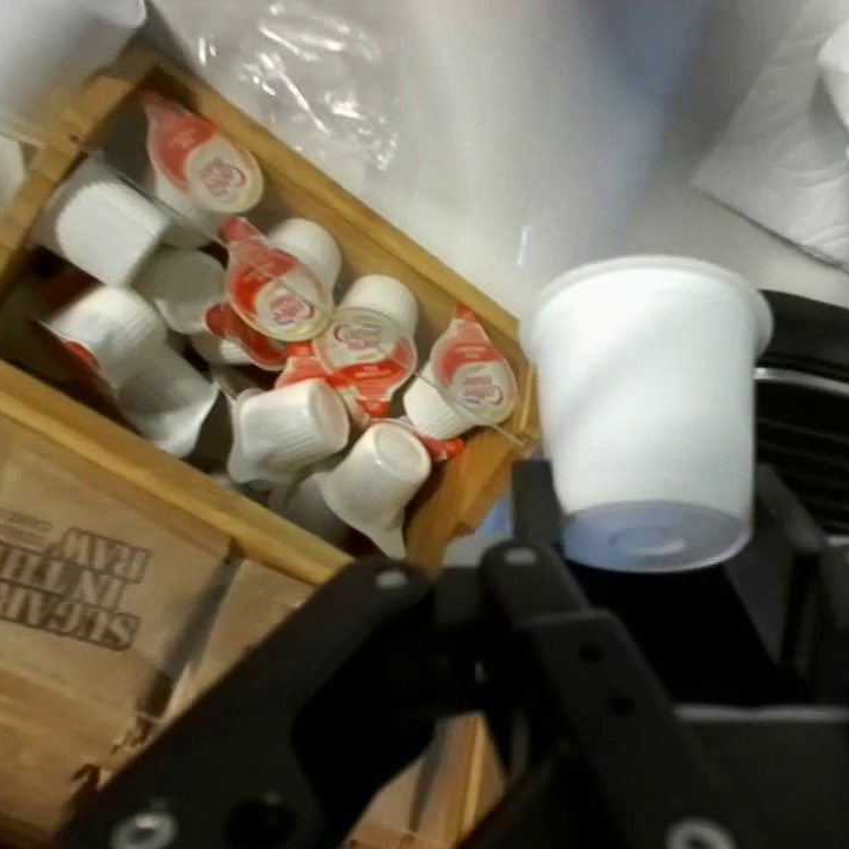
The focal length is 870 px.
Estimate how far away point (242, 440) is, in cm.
29.4
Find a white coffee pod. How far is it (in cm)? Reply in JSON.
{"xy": [289, 420], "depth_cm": 29.0}
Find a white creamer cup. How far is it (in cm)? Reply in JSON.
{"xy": [650, 326], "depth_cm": 15.6}
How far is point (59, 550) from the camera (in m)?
0.181
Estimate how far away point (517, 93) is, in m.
0.257
